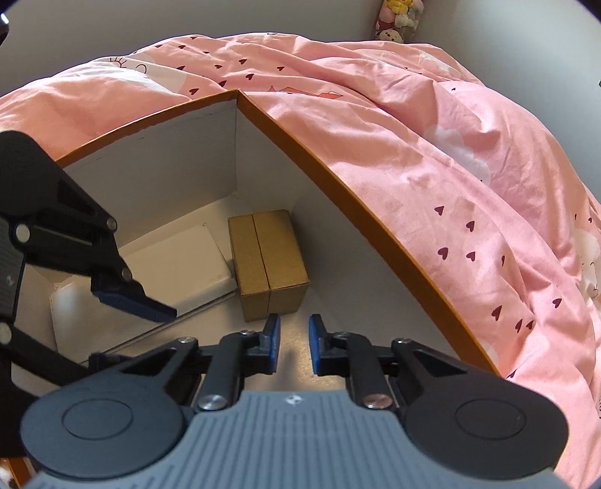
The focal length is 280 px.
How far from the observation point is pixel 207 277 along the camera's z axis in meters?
0.20

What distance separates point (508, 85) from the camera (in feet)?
3.48

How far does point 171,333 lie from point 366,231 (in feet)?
0.52

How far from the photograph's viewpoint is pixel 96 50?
0.73 meters

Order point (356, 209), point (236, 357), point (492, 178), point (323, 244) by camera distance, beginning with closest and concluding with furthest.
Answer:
1. point (236, 357)
2. point (356, 209)
3. point (323, 244)
4. point (492, 178)

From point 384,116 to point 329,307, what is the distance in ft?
1.01

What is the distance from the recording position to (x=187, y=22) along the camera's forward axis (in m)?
0.89

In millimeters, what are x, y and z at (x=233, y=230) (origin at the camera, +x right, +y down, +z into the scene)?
(-41, -15, 185)

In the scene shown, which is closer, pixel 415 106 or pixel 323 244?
pixel 323 244

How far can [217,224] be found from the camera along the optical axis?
0.25m

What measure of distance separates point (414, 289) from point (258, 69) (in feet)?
1.44

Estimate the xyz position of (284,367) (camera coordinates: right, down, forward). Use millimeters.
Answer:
(-8, 85, 199)

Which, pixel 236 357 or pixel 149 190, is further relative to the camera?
pixel 149 190

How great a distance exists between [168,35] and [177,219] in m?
1.24

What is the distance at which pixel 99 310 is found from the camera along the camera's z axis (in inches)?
6.72

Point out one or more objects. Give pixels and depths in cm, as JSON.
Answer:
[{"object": "small brown cardboard box", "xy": [266, 259], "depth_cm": 17.7}, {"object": "flat white insert", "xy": [150, 270], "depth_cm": 19.3}, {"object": "large orange-rimmed box", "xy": [338, 189], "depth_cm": 14.8}]

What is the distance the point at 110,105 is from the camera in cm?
23.4

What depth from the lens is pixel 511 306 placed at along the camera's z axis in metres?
0.20
